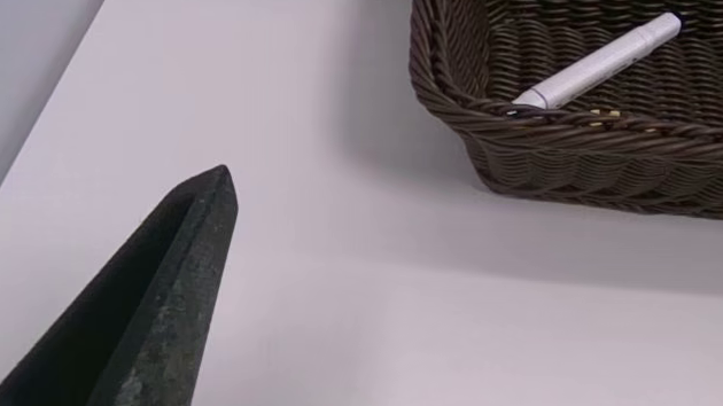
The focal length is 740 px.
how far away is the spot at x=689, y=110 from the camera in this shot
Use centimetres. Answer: It's roughly 41.1cm from the lens.
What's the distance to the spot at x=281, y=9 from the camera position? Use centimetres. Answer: Roughly 50.0cm from the viewpoint.
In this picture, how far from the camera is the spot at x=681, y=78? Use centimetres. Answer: Looks like 42.7cm.
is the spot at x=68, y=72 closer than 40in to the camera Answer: Yes.
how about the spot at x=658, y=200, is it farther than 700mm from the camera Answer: No.
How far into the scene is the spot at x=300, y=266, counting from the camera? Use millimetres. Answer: It's roughly 386mm from the lens.
